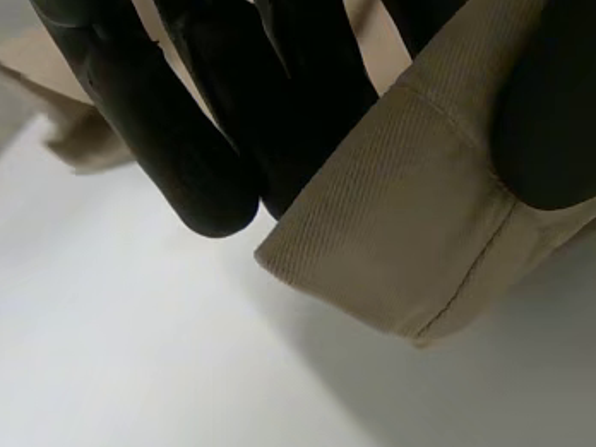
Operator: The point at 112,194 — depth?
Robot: 33.6 centimeters, roughly.
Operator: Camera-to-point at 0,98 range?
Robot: It's 57.4 centimeters away.
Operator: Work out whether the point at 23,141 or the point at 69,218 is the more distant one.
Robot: The more distant is the point at 23,141.
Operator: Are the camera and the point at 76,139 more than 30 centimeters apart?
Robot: yes
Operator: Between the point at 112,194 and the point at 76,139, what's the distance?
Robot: approx 4.3 centimeters
